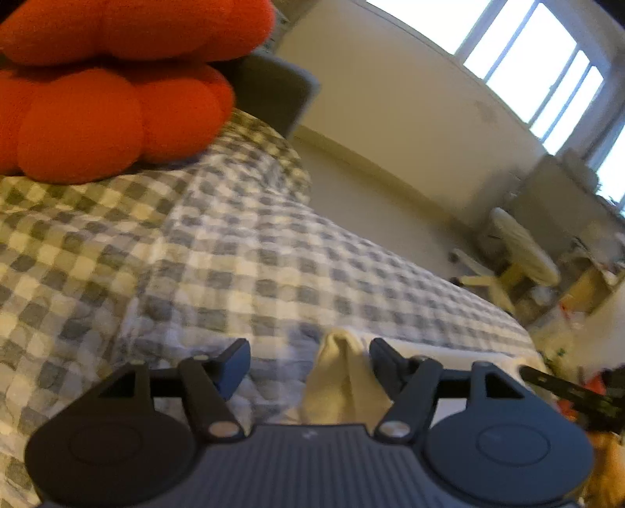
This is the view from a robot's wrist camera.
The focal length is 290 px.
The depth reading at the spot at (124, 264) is 17.1 centimetres.
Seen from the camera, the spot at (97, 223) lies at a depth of 18.9 centimetres.
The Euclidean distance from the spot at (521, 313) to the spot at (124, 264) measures 228.2 centimetres.
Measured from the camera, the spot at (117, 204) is 21.3 centimetres away.
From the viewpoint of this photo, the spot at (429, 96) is 164.1 centimetres away.
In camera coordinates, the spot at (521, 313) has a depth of 169.5 centimetres.
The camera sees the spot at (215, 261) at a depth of 20.5 centimetres.
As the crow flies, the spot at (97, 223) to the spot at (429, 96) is 214.7 centimetres.
